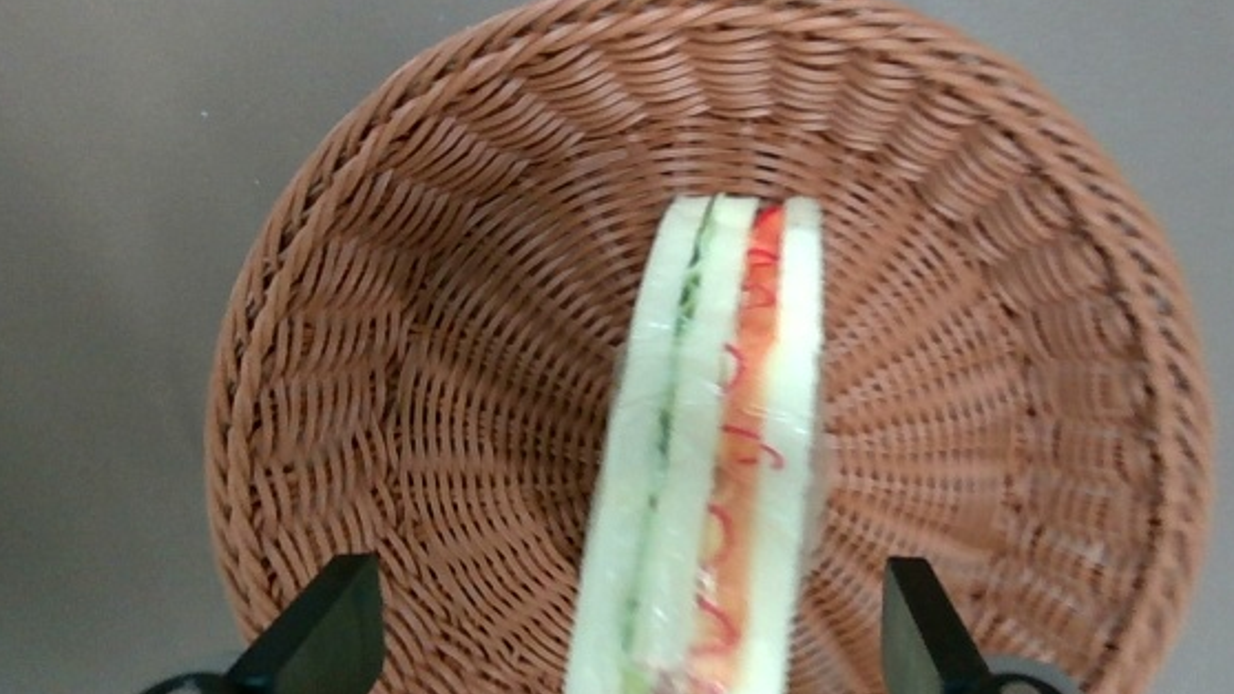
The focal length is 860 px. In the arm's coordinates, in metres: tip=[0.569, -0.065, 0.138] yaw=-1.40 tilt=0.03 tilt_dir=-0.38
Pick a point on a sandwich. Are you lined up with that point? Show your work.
Sandwich: pixel (708, 485)
Going straight down, the gripper lands at: (646, 503)
Gap right in the picture ≈ 0.014 m
Gap up in the picture ≈ 0.002 m
Picture right, in the arm's axes = (cos(yaw), sin(yaw)) = (cos(-1.40), sin(-1.40)) = (0.170, -0.985)
Picture up, in the arm's axes = (-sin(yaw), cos(yaw)) = (0.985, 0.170)
Move = gap right · picture right + gap up · picture up = 0.014 · (0.170, -0.985) + 0.002 · (0.985, 0.170) = (0.004, -0.013) m
Goal = tip + move = (0.569, -0.065) + (0.004, -0.013) = (0.573, -0.078) m
Length of the move = √(0.004² + (-0.013)²) = 0.014 m
Lined up (within 0.02 m)? 0.014 < 0.02, so yes
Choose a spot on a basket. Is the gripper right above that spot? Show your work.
Basket: pixel (412, 306)
Going straight down, the gripper lands at: (646, 503)
Gap right in the picture ≈ -0.082 m
Gap up in the picture ≈ 0.032 m
Picture right, in the arm's axes = (cos(yaw), sin(yaw)) = (cos(-1.40), sin(-1.40)) = (0.170, -0.985)
Picture up, in the arm's axes = (-sin(yaw), cos(yaw)) = (0.985, 0.170)
Move = gap right · picture right + gap up · picture up = -0.082 · (0.170, -0.985) + 0.032 · (0.985, 0.170) = (0.018, 0.086) m
Goal = tip + move = (0.569, -0.065) + (0.018, 0.086) = (0.587, 0.021) m
Length of the move = √(0.018² + 0.086²) = 0.088 m
Lined up (within 0.02 m)? 0.088 ≥ 0.02, so no
